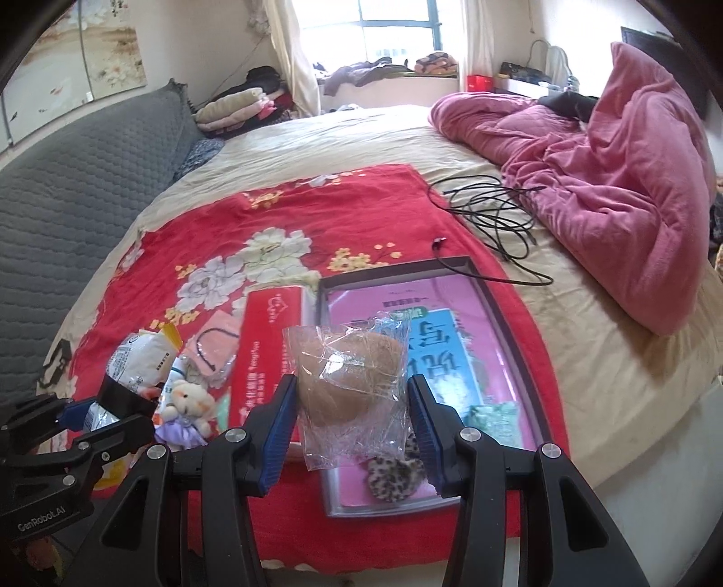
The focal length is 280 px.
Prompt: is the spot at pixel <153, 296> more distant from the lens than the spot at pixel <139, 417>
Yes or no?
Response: Yes

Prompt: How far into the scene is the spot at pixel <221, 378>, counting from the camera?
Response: 33.4 cm

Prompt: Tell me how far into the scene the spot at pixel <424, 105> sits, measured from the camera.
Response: 233.0 cm

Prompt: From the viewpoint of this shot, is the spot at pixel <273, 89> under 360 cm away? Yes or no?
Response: Yes

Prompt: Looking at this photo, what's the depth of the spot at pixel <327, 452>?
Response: 10.6 cm

